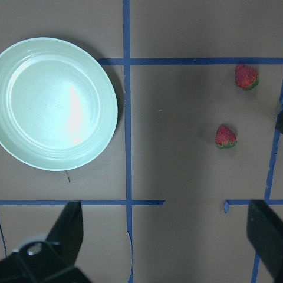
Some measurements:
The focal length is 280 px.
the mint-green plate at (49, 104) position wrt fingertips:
Left: 16.2 cm / up: 3.9 cm / forward: 27.2 cm
